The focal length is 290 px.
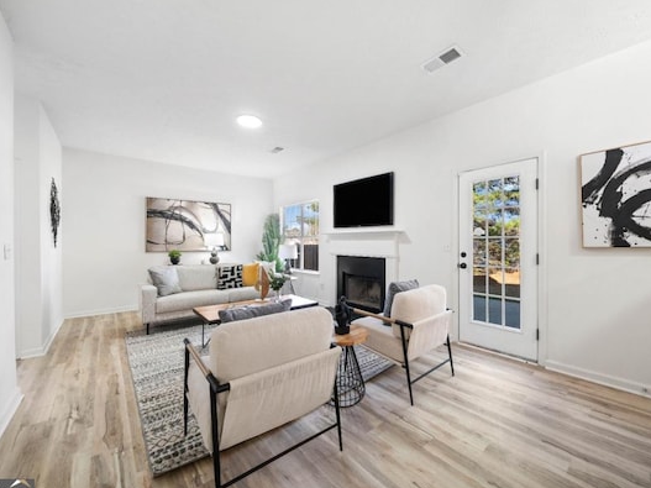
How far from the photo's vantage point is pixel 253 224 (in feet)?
22.4

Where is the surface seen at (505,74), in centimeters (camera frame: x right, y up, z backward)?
(167, 156, -255)

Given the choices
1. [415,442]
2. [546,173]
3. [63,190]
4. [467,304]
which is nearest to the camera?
[415,442]

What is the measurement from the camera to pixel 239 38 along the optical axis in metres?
2.27

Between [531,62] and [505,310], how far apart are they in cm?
232

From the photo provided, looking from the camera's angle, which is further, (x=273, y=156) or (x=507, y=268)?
(x=273, y=156)

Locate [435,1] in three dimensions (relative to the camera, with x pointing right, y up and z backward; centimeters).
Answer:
(71, 155, -181)

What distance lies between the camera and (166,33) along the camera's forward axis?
2243mm

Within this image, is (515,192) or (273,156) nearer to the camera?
(515,192)

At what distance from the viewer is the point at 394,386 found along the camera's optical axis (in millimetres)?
2431

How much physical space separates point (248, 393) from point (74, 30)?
2.79m

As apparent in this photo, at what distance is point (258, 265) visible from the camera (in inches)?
209

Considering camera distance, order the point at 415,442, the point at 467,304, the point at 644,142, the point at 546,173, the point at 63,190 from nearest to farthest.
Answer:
the point at 415,442
the point at 644,142
the point at 546,173
the point at 467,304
the point at 63,190

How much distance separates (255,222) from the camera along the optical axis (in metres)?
6.85

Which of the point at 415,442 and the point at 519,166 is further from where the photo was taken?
the point at 519,166

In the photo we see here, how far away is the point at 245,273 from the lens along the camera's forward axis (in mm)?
5161

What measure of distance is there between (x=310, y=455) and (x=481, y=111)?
350 centimetres

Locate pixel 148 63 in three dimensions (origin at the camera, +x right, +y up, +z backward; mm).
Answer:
(-1467, 1523, -2618)

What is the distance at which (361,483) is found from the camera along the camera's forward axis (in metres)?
1.47

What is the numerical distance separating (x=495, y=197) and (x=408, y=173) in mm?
1232

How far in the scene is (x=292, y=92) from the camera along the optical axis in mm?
3021

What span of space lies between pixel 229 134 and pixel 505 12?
3459 millimetres

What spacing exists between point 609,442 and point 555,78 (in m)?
2.89
